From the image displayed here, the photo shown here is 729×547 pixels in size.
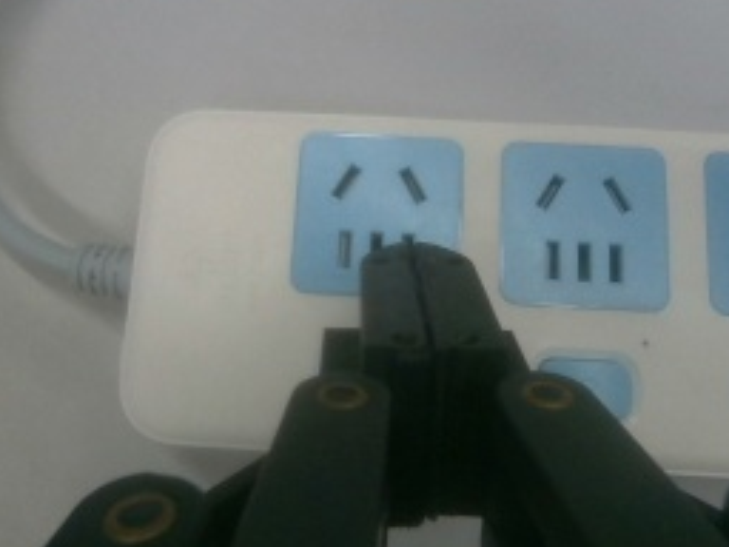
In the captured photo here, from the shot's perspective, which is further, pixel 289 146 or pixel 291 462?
pixel 289 146

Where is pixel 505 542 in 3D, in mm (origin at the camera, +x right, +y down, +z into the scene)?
(16, 31, 72)

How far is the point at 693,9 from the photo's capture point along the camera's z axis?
0.167m

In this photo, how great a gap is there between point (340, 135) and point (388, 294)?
0.053 m

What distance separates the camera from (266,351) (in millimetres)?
123

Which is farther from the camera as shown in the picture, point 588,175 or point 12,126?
point 12,126

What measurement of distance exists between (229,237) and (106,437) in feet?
0.206

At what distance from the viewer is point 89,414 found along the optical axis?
0.494 ft

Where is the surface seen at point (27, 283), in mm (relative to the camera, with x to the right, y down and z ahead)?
(-85, 2, 155)

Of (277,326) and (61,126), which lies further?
(61,126)

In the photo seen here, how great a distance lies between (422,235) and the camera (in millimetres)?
126

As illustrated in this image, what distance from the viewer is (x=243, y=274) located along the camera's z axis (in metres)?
0.125

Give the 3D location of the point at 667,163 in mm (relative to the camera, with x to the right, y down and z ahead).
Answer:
(63, -23, 128)

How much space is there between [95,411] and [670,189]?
0.460 feet

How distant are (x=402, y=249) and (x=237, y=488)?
0.216 ft

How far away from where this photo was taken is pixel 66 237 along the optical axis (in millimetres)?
157

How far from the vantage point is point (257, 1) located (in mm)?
166

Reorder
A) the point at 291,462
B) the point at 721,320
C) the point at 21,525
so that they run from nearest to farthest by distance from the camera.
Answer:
the point at 291,462 → the point at 721,320 → the point at 21,525

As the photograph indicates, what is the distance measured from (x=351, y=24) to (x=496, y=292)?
3.45 inches

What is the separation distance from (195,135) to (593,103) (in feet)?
0.339

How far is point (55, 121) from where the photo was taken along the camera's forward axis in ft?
0.528

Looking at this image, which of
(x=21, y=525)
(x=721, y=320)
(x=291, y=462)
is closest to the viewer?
(x=291, y=462)

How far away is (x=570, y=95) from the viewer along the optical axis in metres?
0.163
